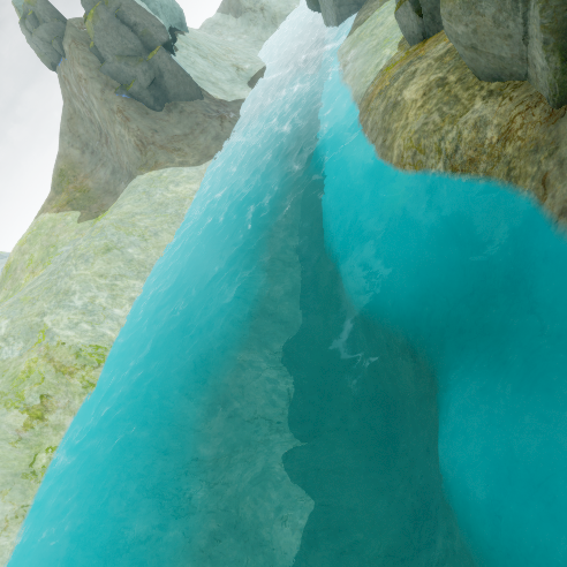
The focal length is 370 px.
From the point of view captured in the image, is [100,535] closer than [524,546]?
No

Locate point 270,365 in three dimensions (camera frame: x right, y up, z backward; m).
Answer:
(-0.72, -4.59, -20.06)

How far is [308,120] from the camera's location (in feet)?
119

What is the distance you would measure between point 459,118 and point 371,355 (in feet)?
32.3

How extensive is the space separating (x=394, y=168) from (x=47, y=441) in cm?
1984

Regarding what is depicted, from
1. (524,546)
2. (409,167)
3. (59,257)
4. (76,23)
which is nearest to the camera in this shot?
(524,546)

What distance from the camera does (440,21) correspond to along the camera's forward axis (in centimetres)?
1393

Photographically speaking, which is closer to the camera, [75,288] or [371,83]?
[371,83]

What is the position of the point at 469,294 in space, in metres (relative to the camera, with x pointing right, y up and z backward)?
(5.15, -0.33, -10.16)

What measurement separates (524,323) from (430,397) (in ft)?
16.5

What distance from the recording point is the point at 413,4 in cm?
1459

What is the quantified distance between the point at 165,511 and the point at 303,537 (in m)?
5.97

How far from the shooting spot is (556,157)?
24.3 feet

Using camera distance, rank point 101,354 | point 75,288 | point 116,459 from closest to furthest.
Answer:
point 116,459 → point 101,354 → point 75,288

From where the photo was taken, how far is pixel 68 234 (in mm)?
33671

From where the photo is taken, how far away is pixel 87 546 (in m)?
14.0

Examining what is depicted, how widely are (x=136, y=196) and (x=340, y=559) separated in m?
27.7

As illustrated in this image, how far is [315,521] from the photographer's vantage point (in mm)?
13453

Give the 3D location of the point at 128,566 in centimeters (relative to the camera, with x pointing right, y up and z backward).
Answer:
(-591, -1081, -1343)

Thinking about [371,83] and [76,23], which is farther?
[76,23]

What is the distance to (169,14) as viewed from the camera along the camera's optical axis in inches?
1534

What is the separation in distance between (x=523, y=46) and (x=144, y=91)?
111 feet

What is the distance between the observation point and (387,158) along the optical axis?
12.7m
